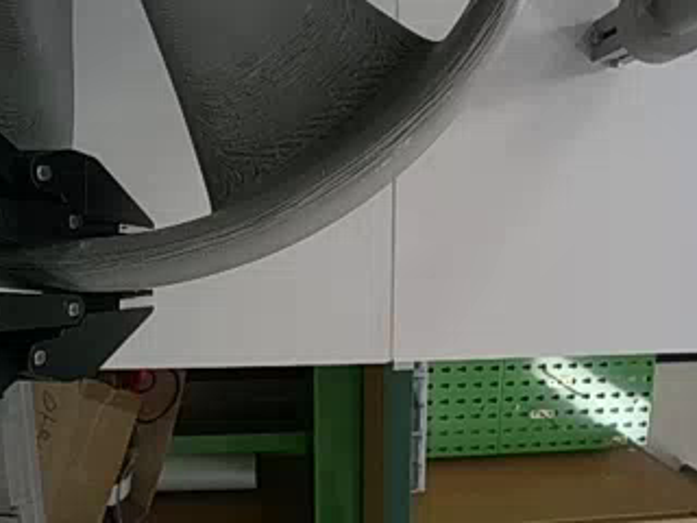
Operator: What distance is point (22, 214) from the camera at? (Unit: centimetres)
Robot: Approximately 10.3 centimetres
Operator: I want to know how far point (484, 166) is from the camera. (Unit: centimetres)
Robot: Approximately 42.9 centimetres
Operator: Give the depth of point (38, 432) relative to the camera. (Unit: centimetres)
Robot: Approximately 72.1 centimetres
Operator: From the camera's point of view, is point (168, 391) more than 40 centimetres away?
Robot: Yes
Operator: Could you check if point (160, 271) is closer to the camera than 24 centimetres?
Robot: Yes
